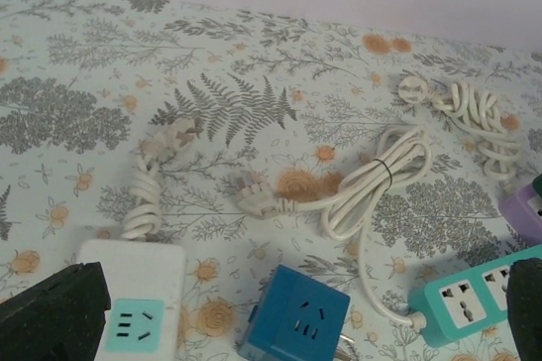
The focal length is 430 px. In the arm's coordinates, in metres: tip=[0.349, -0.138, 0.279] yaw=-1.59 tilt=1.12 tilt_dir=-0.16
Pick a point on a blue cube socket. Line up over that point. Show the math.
Blue cube socket: at (295, 321)
Spot straight below the gripper: below the picture
Gap right in the picture: about 0.053 m
Gap up in the picture: about 0.046 m
Picture right, in the arm's axes = (cos(yaw), sin(yaw)) = (cos(-1.59), sin(-1.59)) = (-0.019, -1.000)
Picture up, in the arm's axes = (-sin(yaw), cos(yaw)) = (1.000, -0.019)
Move = gap right * picture right + gap up * picture up = 0.053 * (-0.019, -1.000) + 0.046 * (1.000, -0.019) = (0.045, -0.054) m
Target = tip + move = (0.349, -0.138) + (0.045, -0.054) = (0.394, -0.192) m
Length of the move = sqrt(0.045^2 + (-0.054)^2) = 0.070 m
Already lined up (within 0.02 m)? 0.070 >= 0.02, so no
